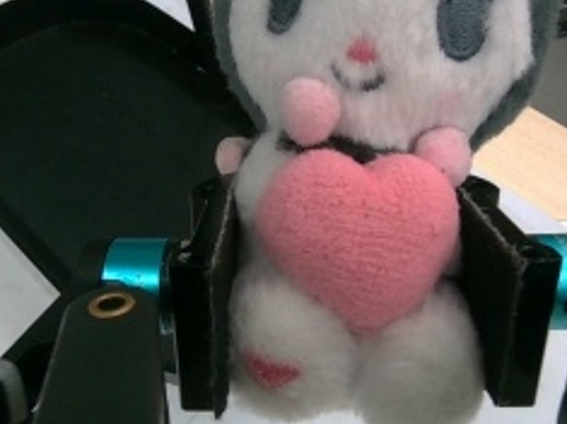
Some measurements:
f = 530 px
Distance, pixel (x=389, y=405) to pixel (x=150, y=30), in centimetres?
Around 32.7 centimetres.
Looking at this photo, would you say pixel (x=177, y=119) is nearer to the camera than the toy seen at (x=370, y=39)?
No.
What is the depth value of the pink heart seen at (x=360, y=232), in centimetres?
Around 5.8 centimetres.
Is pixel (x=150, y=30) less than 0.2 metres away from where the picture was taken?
No.
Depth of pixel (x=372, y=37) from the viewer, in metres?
Around 0.061 metres.
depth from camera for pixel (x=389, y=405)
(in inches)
Around 2.9 inches.
